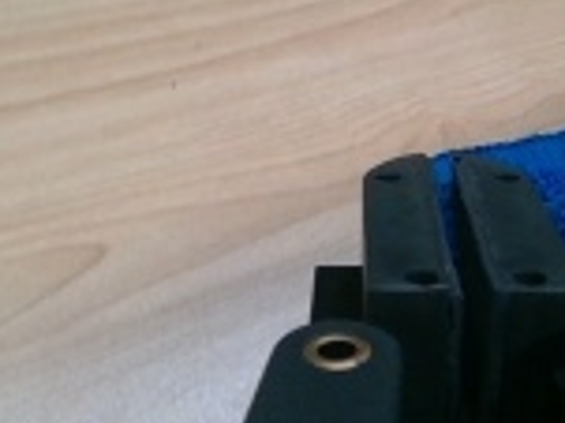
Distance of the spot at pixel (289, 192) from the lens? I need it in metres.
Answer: The camera is 0.212 metres from the spot at pixel (289, 192).
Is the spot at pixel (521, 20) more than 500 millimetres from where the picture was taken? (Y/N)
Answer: N
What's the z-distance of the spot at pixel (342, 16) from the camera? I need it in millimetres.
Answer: I'd say 260 millimetres.
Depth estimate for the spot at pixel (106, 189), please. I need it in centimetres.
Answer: 20.3 centimetres from the camera.
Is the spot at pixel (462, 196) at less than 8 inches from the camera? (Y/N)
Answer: Y
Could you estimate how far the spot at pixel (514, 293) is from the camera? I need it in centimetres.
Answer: Roughly 7.5 centimetres.
